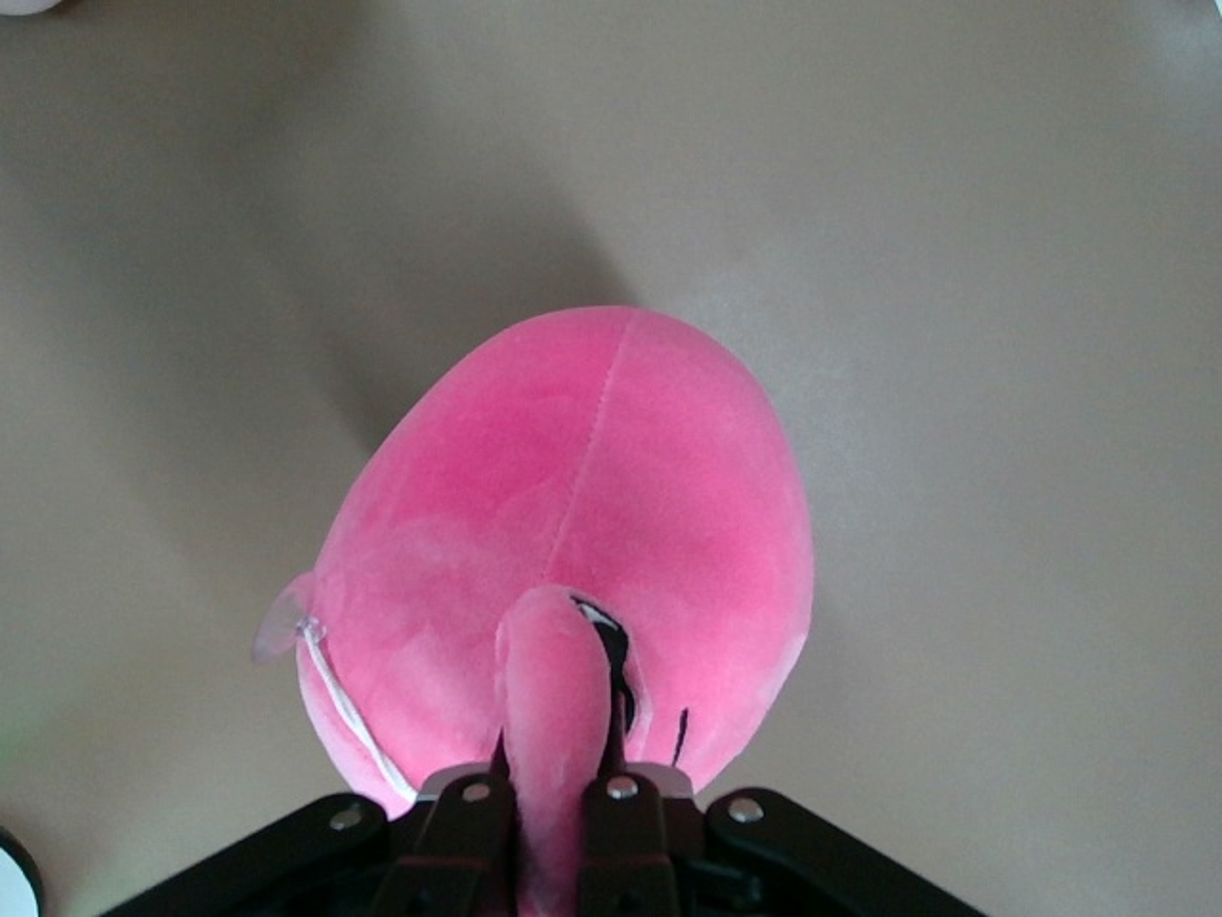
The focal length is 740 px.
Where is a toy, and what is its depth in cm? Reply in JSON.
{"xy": [579, 520], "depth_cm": 18.2}
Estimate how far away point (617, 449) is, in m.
0.20
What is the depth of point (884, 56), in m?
0.41
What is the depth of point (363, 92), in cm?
43.2
